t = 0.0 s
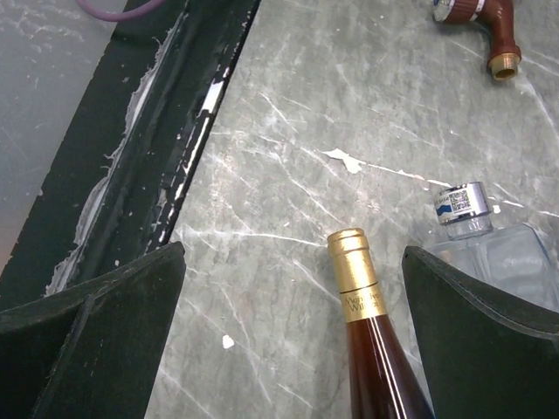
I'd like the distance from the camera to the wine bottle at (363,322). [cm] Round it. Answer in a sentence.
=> The wine bottle at (363,322) lies at roughly 25 centimetres from the camera.
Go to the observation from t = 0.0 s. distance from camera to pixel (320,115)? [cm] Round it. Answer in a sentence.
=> The distance between the camera and pixel (320,115) comes out to 34 centimetres.
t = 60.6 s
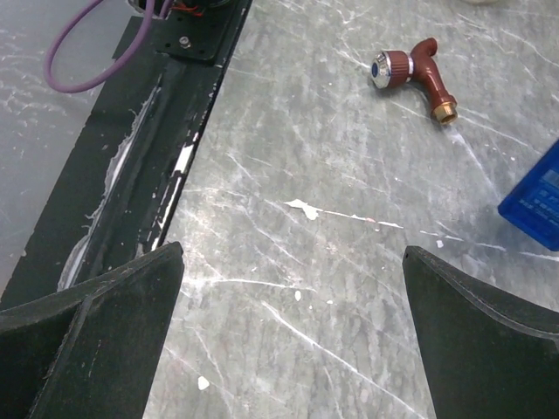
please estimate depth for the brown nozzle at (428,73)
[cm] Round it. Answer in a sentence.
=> From where the picture was taken, the brown nozzle at (428,73) is about 39 centimetres away.
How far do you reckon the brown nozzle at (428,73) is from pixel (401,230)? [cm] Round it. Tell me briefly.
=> Straight-line distance, the brown nozzle at (428,73) to pixel (401,230): 17 centimetres.
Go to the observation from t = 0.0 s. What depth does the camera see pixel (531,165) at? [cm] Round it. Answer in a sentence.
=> Looking through the camera, pixel (531,165) is about 31 centimetres away.
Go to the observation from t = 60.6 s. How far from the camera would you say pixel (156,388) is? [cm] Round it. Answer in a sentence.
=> The z-distance from the camera to pixel (156,388) is 32 centimetres.
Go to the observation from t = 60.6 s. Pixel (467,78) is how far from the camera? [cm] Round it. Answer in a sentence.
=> The estimated depth of pixel (467,78) from the camera is 41 centimetres.
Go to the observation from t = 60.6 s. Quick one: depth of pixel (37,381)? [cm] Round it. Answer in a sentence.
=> The distance between the lens and pixel (37,381) is 7 centimetres.
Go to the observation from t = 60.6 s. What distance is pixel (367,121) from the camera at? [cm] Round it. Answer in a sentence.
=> Looking through the camera, pixel (367,121) is about 40 centimetres away.
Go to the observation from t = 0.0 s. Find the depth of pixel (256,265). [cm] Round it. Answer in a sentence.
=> Along the camera's viewing axis, pixel (256,265) is 31 centimetres out.
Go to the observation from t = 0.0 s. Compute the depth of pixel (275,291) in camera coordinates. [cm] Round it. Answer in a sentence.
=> From the lens, pixel (275,291) is about 30 centimetres away.
